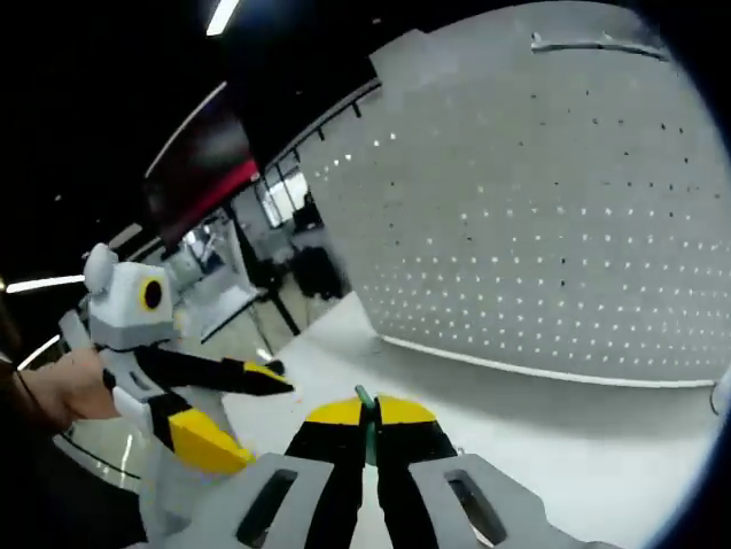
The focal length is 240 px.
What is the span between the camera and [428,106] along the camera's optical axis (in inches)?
7.54

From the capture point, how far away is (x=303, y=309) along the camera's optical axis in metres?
2.840

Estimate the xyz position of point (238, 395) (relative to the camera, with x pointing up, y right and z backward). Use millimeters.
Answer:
(-286, -307, -471)

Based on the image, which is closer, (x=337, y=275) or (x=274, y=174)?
(x=337, y=275)

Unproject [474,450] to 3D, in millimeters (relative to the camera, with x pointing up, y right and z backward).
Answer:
(-210, 130, -213)

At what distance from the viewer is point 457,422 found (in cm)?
26.2

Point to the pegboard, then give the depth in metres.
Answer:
(550, 229), 0.177 metres

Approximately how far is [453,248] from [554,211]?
12.6cm

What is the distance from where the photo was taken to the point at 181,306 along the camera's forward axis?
154.60 inches

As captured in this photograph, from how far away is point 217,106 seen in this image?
47.8cm

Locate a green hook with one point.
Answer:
(362,396)

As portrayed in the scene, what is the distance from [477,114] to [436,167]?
0.243 feet

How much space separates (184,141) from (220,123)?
17.9 centimetres

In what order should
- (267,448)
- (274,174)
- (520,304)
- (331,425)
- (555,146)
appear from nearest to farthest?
1. (331,425)
2. (555,146)
3. (520,304)
4. (267,448)
5. (274,174)

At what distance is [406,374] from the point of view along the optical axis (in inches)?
14.87

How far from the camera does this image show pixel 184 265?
4135 millimetres

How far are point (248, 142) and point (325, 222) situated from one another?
1.235 feet

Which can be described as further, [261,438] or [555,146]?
[261,438]

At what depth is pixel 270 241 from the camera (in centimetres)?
502.9
